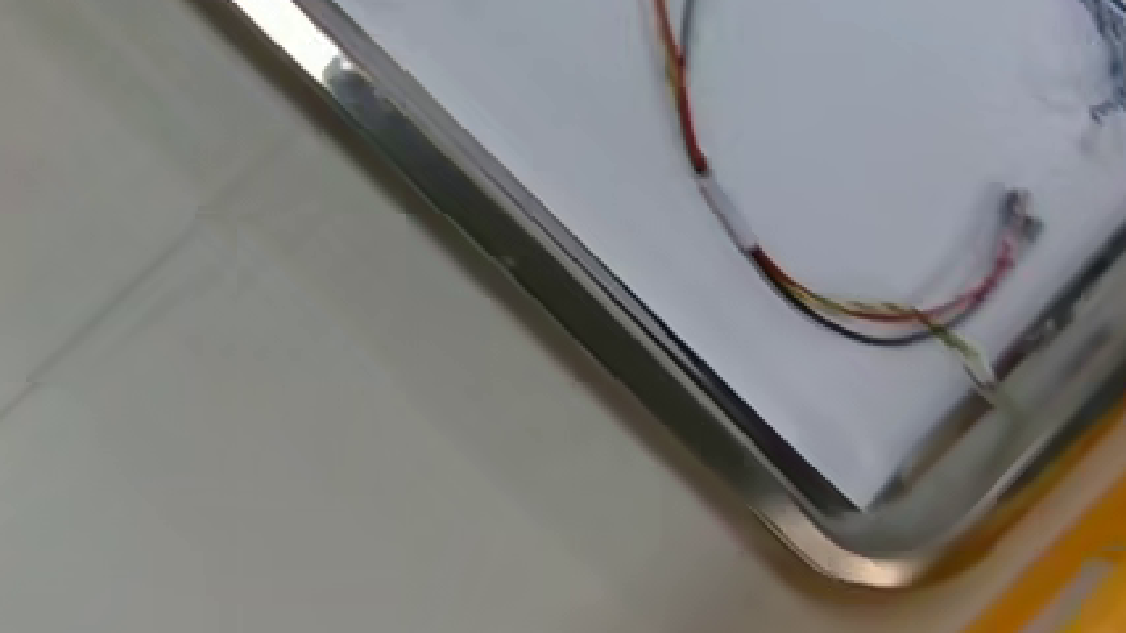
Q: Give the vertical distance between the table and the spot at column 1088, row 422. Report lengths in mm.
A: 28 millimeters.
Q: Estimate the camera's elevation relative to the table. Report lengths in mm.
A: 297 millimeters.
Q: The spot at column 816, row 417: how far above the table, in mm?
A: 0 millimeters.
